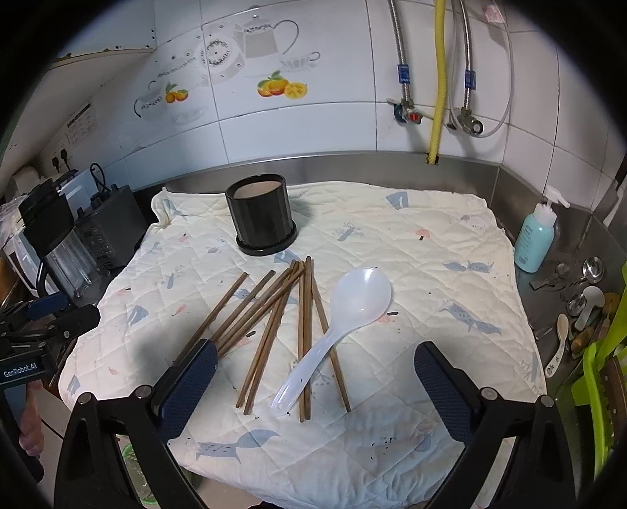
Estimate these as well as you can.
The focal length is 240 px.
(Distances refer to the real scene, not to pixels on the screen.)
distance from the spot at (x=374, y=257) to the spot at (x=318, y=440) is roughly 27.6 centimeters
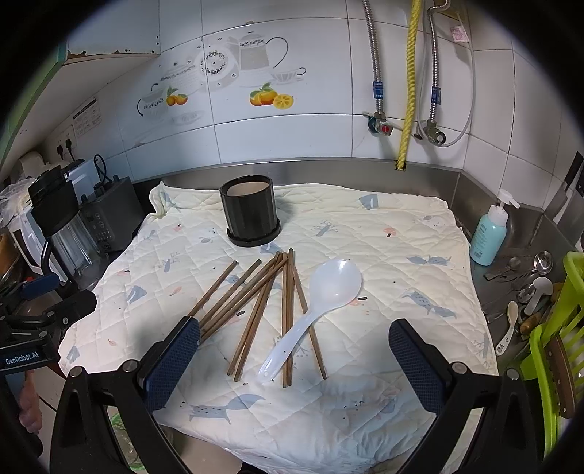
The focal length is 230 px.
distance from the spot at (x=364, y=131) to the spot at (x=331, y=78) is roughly 14.6 centimeters
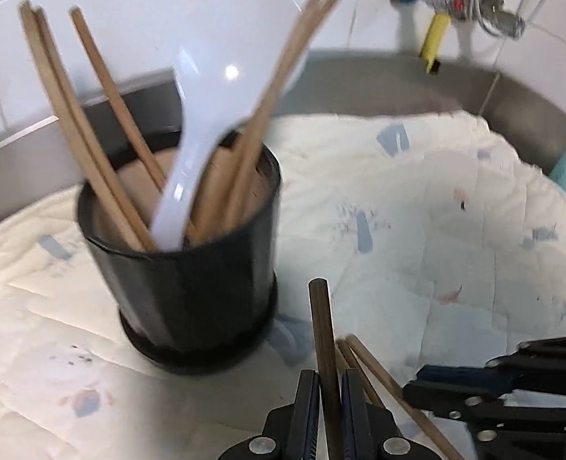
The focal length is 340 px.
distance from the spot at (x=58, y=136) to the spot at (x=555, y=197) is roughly 52.8 centimeters
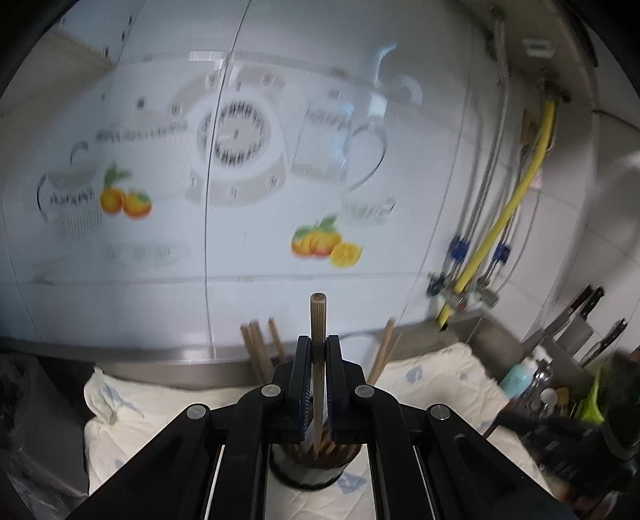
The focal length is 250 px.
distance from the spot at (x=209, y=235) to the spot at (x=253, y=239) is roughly 5.0 centimeters
